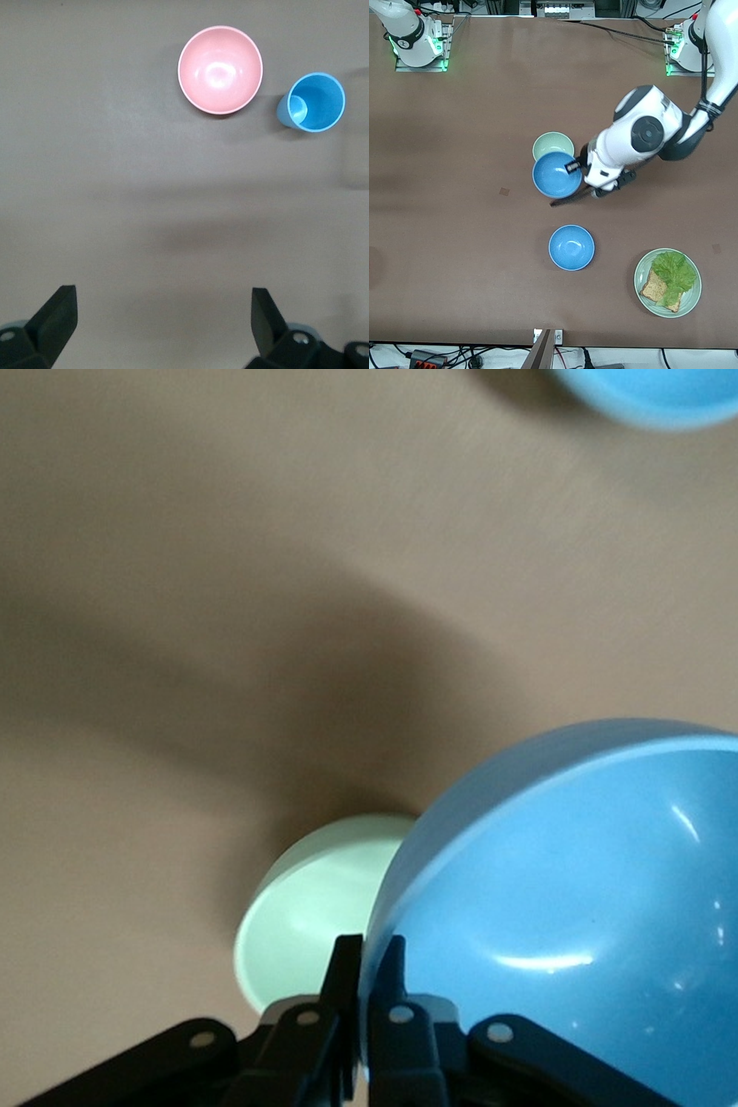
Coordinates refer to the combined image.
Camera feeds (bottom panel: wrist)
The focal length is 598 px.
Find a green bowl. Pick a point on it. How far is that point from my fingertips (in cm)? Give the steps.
Where the fingertips would meet: pixel (370, 970), depth ≈ 16.4 cm
Green bowl: pixel (312, 906), depth ≈ 31.5 cm
Ahead = object depth - fingertip depth = 31.5 - 16.4 = 15.1 cm
Right of the fingertips ≈ -4.0 cm
Down from the fingertips ≈ 2.3 cm
Straight-line distance = √(ahead² + right² + down²) = √(15.1² + (-4.0)² + 2.3²) = 15.8 cm
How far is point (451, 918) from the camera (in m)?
0.177
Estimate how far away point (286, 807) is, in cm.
31.5
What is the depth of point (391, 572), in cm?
27.1
